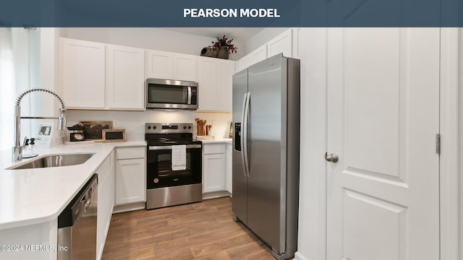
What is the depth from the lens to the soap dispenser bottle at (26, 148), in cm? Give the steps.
Opposite edges: (29, 138), (24, 158)
Actual size across the line of sight ≈ 16.6 cm
Size in pixels = sqrt((29 - 24)^2 + (158 - 138)^2) = 21 px
Focal length ≈ 220 px
Distance from the camera = focal length * actual size / size in pixels = 220 * 16.6 / 21 = 173.9 cm
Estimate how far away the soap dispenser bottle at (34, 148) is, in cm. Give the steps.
Opposite edges: (32, 137), (35, 156)
Actual size across the line of sight ≈ 15.7 cm
Size in pixels = sqrt((35 - 32)^2 + (156 - 137)^2) = 19 px
Distance from the camera = focal length * actual size / size in pixels = 220 * 15.7 / 19 = 181.8 cm
